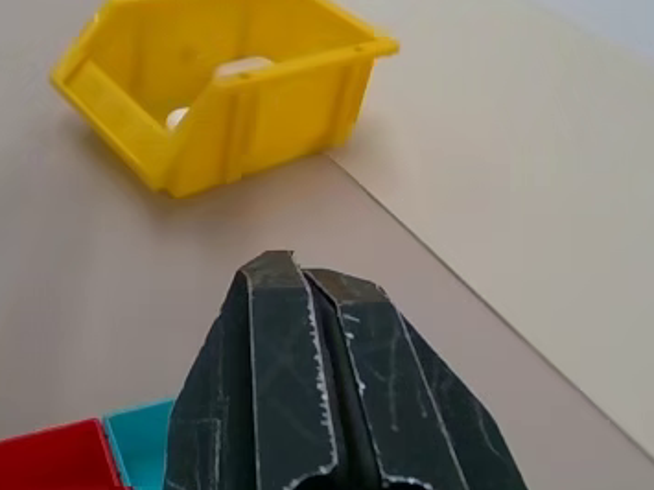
Range to point (509, 465)?
2.6 in
Out of point (347, 69) and point (46, 244), which one is the farther away?
Point (347, 69)
Give me the depth of point (139, 420).
10.8 in
How far away does point (562, 382) sit from the point where this was shot?
14.9 in
Point (345, 32) — depth?
19.3 in
Quick one: depth of point (15, 194)?
15.1 in
